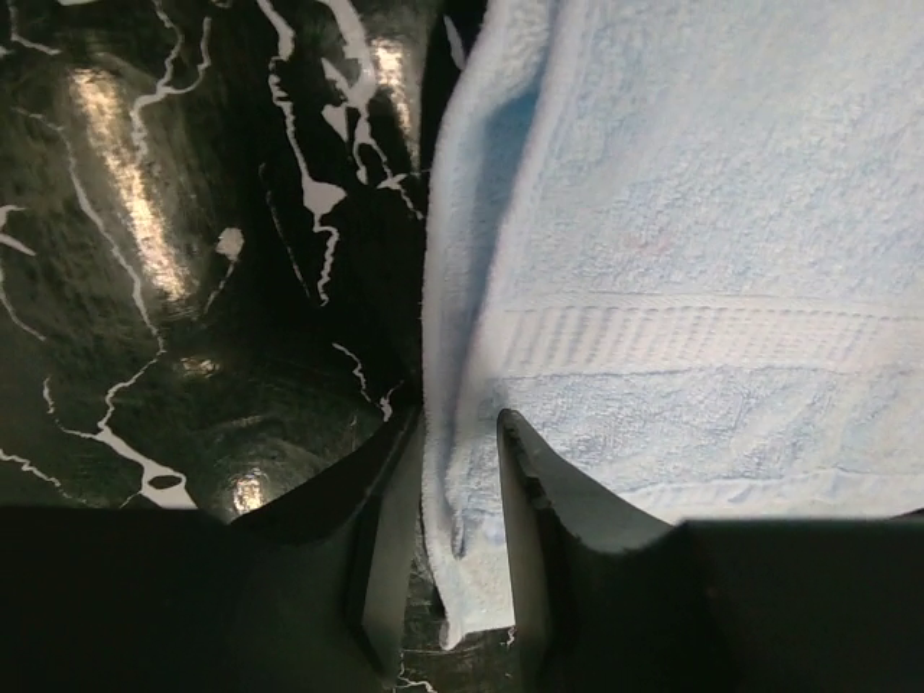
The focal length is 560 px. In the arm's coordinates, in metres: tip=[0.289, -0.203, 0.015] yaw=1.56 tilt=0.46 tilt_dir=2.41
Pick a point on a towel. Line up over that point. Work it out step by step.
Towel: at (679, 259)
Spot straight below the gripper: (453, 418)
Offset right in the picture ≈ 0.058 m
Offset up in the picture ≈ 0.042 m
Picture right, in the arm's axes = (cos(yaw), sin(yaw)) = (cos(1.56), sin(1.56)) = (0.011, 1.000)
Picture up, in the arm's axes = (-sin(yaw), cos(yaw)) = (-1.000, 0.011)
Move = offset right × picture right + offset up × picture up = 0.058 × (0.011, 1.000) + 0.042 × (-1.000, 0.011) = (-0.041, 0.058) m
Target = tip + move = (0.289, -0.203) + (-0.041, 0.058) = (0.248, -0.145) m
Distance to move = √((-0.041)² + 0.058²) = 0.071 m
Lined up already (within 0.02 m)? 0.071 ≥ 0.02, so no
